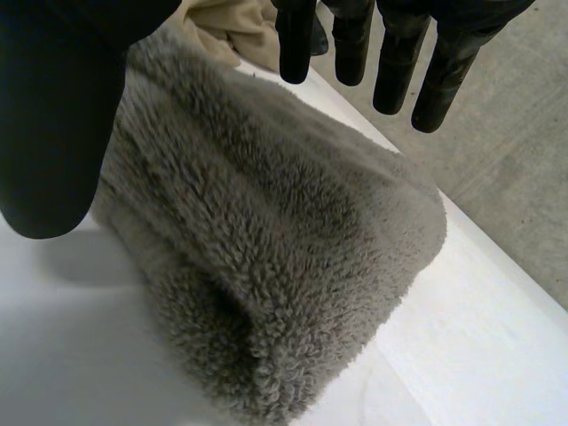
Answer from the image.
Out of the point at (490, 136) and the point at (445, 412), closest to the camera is the point at (445, 412).
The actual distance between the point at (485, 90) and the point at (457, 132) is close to 0.085 meters.
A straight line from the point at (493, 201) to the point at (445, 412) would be 0.546 meters long.
